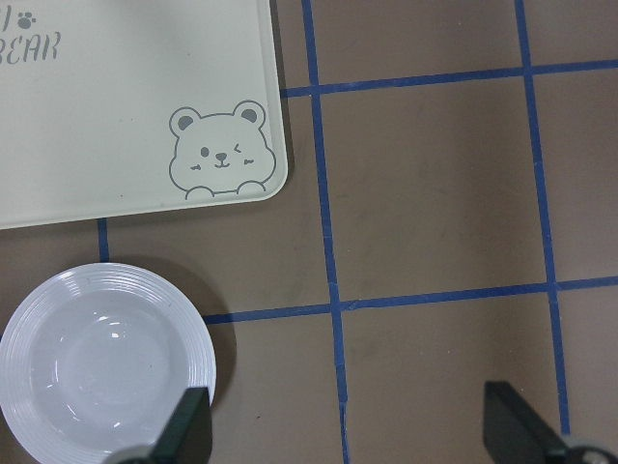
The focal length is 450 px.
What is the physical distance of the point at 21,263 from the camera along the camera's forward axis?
0.489 meters

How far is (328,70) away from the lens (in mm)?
493

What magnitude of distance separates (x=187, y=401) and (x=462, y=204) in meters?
0.417

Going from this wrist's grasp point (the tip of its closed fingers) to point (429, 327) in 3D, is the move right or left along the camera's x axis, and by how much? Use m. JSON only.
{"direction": "right", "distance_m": 0.116}

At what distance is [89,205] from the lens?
487 millimetres

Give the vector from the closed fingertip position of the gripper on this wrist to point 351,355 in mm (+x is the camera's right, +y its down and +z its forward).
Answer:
(31, 76, 326)

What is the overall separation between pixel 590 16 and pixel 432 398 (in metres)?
0.456

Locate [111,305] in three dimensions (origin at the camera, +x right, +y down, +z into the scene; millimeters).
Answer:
(-209, 77, 470)

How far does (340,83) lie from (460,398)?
14.43 inches

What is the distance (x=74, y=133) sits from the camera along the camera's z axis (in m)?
0.488

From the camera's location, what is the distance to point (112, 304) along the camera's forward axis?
0.469m

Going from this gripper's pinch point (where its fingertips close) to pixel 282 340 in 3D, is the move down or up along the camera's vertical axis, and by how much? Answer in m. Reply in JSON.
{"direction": "down", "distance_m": 0.060}

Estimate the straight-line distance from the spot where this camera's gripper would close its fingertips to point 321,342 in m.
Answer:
0.332

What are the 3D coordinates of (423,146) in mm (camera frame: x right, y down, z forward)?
(123, -94, 492)

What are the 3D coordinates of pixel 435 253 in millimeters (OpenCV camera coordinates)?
(135, 24, 489)

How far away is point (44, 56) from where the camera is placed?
49.0cm

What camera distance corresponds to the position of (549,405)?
486mm

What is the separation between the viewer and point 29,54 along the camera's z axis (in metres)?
0.490

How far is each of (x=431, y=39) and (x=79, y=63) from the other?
0.386 metres

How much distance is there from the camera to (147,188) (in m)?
0.488

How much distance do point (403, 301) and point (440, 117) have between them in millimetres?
205

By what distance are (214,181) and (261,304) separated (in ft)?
0.470
